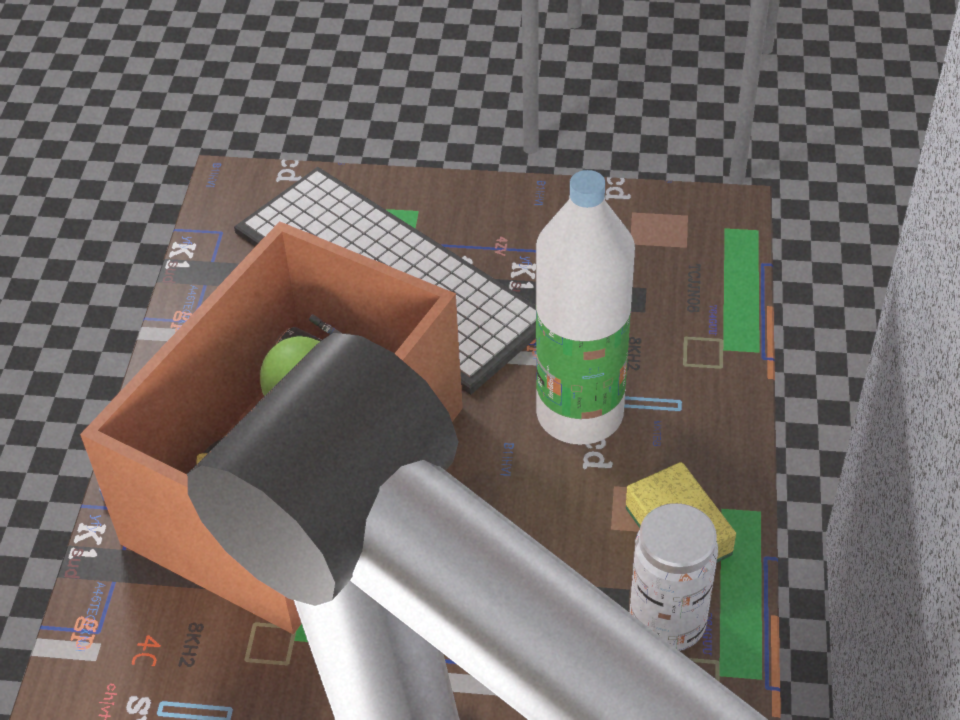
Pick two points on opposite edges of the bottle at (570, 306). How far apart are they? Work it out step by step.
Physical size ~ 8.6 cm
Edges: (536, 306), (630, 306)
Size in the image = 630 - 536 = 94 px
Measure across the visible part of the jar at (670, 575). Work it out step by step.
Physical size ~ 6.7 cm
Edges: (633, 570), (712, 582)
Size in the image = sqrt((712 - 633)**2 + (582 - 570)**2) = 80 px
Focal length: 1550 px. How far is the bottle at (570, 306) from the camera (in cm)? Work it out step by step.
Distance = focal length * physical size / size in the image = 1550 * 8.6 / 94 = 141.8 cm
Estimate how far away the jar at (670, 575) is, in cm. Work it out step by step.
Distance = focal length * physical size / size in the image = 1550 * 6.7 / 80 = 129.8 cm
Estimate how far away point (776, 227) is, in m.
2.711
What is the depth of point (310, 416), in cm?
76.5
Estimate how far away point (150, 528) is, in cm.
141.0
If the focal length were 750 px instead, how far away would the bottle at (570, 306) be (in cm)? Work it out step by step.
Distance = focal length * physical size / size in the image = 750 * 8.6 / 94 = 68.6 cm
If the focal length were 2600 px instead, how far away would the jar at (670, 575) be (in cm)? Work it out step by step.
Distance = focal length * physical size / size in the image = 2600 * 6.7 / 80 = 217.8 cm
